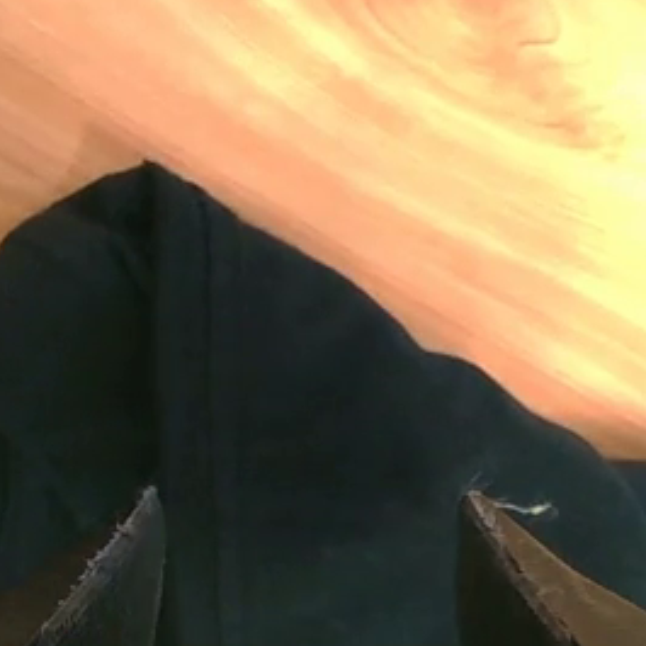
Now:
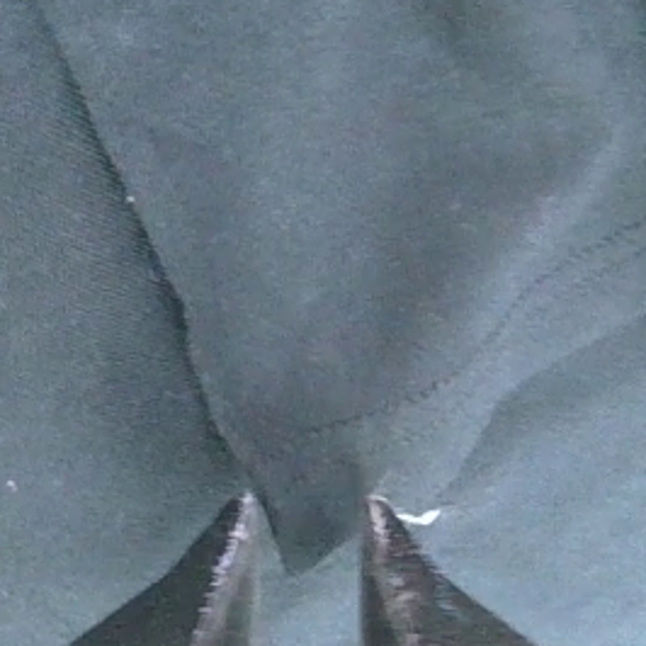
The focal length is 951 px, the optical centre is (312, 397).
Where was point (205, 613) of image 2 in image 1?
on the gripper
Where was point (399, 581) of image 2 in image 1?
on the gripper
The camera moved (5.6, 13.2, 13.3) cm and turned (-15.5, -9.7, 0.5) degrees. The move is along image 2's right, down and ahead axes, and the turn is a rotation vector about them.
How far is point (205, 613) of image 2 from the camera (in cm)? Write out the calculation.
Match in image 1: it moves with the camera, so can't triangulate
Depth ≈ 10.0 cm
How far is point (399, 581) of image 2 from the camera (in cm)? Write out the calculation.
Match in image 1: it moves with the camera, so can't triangulate
Depth ≈ 11.0 cm
